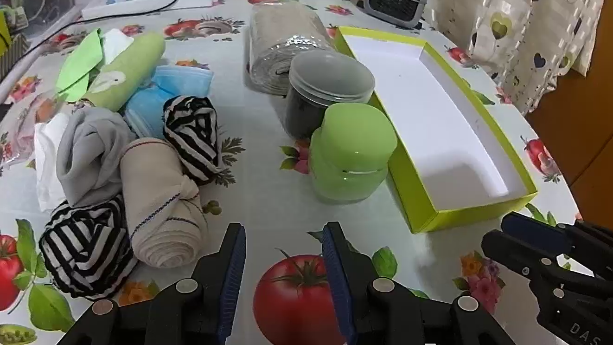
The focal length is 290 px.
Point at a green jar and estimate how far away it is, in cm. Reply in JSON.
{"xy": [350, 153], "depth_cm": 16.7}
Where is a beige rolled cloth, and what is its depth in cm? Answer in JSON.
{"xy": [162, 209], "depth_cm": 14.5}
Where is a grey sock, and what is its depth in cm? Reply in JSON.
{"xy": [92, 153], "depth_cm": 14.6}
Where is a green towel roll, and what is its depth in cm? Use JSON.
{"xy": [127, 74], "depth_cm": 22.4}
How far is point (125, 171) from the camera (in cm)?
16.2
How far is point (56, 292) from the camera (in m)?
0.134
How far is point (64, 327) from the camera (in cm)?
12.1
